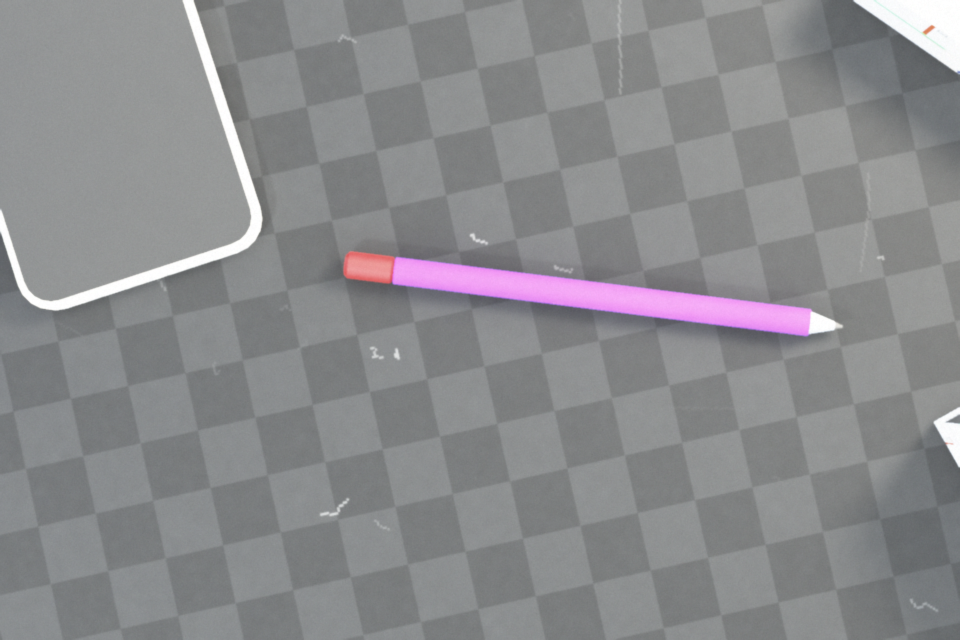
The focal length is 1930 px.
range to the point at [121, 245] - 22.2 in
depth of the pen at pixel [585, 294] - 22.2 in
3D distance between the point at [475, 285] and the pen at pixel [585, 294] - 1.3 in
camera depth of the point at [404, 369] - 22.4 in
